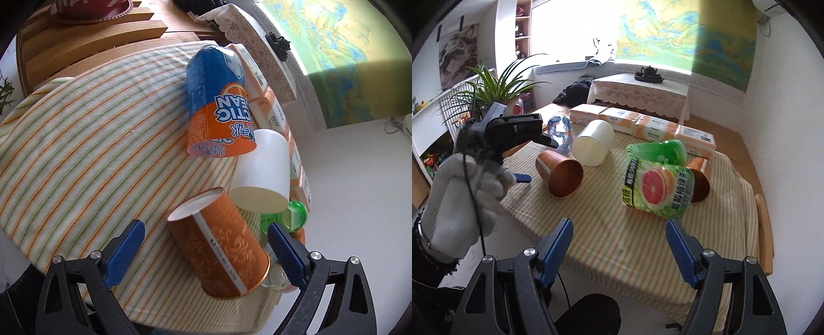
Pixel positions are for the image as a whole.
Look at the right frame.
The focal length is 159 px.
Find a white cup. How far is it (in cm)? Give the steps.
Position in the image: (593, 144)
Endpoints: (581, 131), (607, 154)
Size in the image = sqrt((607 - 581)**2 + (154 - 131)**2) = 35 px
Actual size ~ 7.0 cm
Distance from the camera = focal length * actual size / size in the image = 159 * 7.0 / 35 = 31.8 cm
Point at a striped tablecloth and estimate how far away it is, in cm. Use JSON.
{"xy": [607, 232], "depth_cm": 23.4}
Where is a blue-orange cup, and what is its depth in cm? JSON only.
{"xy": [560, 133], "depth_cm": 32.3}
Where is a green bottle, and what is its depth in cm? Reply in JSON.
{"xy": [658, 151], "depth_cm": 29.8}
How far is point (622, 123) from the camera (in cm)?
42.6
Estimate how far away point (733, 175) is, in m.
0.346
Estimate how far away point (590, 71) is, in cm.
163.0
